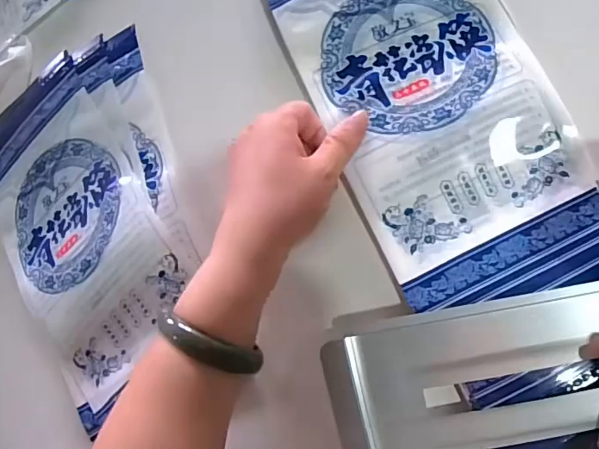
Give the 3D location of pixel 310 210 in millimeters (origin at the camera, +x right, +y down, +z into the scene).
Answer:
(6, -8, 313)

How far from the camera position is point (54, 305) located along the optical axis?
0.405 m

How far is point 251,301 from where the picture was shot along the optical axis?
0.303 meters

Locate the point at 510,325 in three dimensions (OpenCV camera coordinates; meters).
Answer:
(0.132, 0.064, 0.310)

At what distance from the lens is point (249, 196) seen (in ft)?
1.015

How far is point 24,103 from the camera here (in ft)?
1.469

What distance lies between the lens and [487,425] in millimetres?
315

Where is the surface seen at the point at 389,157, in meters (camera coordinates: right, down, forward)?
(0.059, -0.044, 0.348)

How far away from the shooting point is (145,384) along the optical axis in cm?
28.2

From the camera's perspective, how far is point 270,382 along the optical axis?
37.6cm

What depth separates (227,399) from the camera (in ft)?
0.995

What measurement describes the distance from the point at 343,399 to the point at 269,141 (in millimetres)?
168

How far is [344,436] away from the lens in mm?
326
